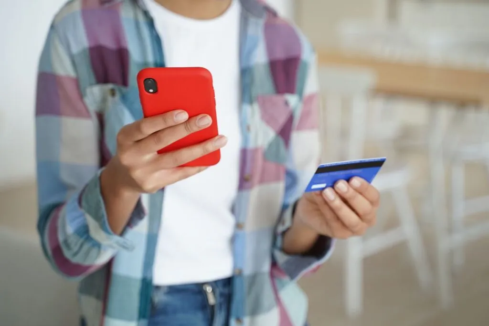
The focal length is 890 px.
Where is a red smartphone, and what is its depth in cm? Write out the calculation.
Location: (183, 98)
Edge pixels: (158, 68), (218, 162)
Span in the image = √((218 - 158)² + (162 - 68)²) = 112 px
Physical span ≈ 11.9 cm
Depth = focal length · physical span / span in the image = 890 · 11.9 / 112 = 94.6 cm
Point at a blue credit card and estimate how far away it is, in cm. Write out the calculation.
Location: (344, 173)
Edge pixels: (309, 183), (384, 161)
Span in the image = √((384 - 309)² + (183 - 161)²) = 78 px
Physical span ≈ 9.2 cm
Depth = focal length · physical span / span in the image = 890 · 9.2 / 78 = 105.0 cm
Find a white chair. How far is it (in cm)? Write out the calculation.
Location: (386, 180)
Edge pixels: (343, 68), (360, 311)
Span in the image = √((360 - 343)² + (311 - 68)²) = 244 px
Physical span ≈ 67.4 cm
Depth = focal length · physical span / span in the image = 890 · 67.4 / 244 = 245.8 cm
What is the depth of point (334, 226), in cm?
110.0
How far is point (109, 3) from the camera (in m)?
1.15
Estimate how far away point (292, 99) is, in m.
1.23
